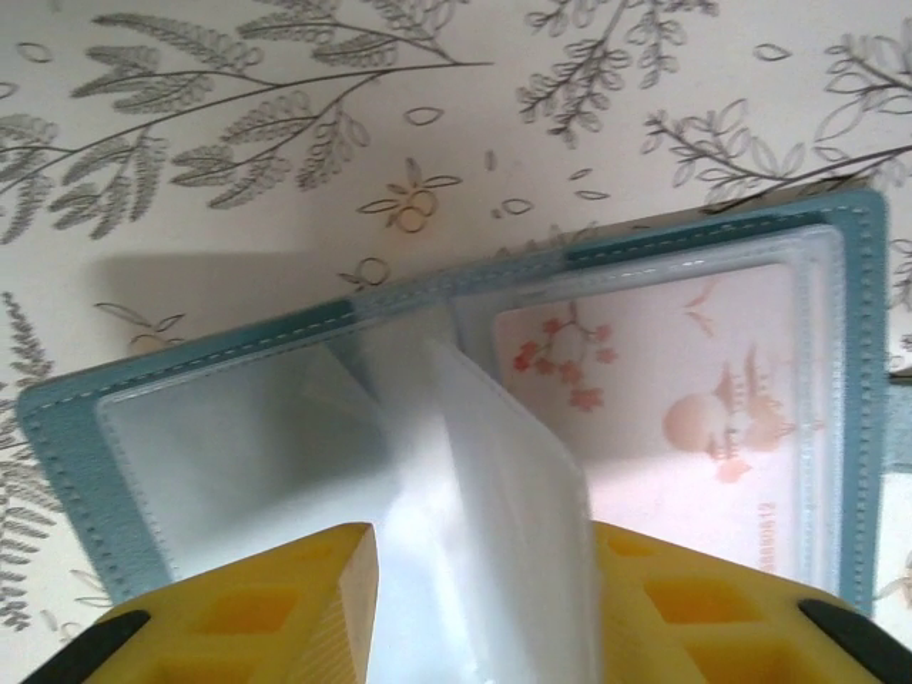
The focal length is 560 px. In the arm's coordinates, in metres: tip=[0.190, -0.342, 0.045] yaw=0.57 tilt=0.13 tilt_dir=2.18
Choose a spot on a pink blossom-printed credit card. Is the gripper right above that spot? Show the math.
Pink blossom-printed credit card: pixel (670, 399)
Where the gripper would land: (470, 471)
Gap right in the picture ≈ 0.039 m
Gap up in the picture ≈ 0.015 m
Picture right, in the arm's axes = (cos(yaw), sin(yaw)) = (cos(0.57), sin(0.57)) = (0.842, 0.540)
Picture up, in the arm's axes = (-sin(yaw), cos(yaw)) = (-0.540, 0.842)
Move = gap right · picture right + gap up · picture up = 0.039 · (0.842, 0.540) + 0.015 · (-0.540, 0.842) = (0.025, 0.034) m
New position = tip + move = (0.190, -0.342) + (0.025, 0.034) = (0.215, -0.308) m
Length of the move = √(0.025² + 0.034²) = 0.042 m
Lined up (within 0.02 m)? 0.042 ≥ 0.02, so no
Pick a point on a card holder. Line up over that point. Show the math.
Card holder: pixel (69, 456)
Where the gripper would land: (470, 471)
Gap right in the picture ≈ -0.093 m
Gap up in the picture ≈ 0.000 m
Picture right, in the arm's axes = (cos(yaw), sin(yaw)) = (cos(0.57), sin(0.57)) = (0.842, 0.540)
Picture up, in the arm's axes = (-sin(yaw), cos(yaw)) = (-0.540, 0.842)
Move = gap right · picture right + gap up · picture up = -0.093 · (0.842, 0.540) + 0.000 · (-0.540, 0.842) = (-0.078, -0.050) m
New position = tip + move = (0.190, -0.342) + (-0.078, -0.050) = (0.112, -0.392) m
Length of the move = √((-0.078)² + (-0.050)²) = 0.093 m
Lined up before the move (within 0.02 m)? 0.093 ≥ 0.02, so no
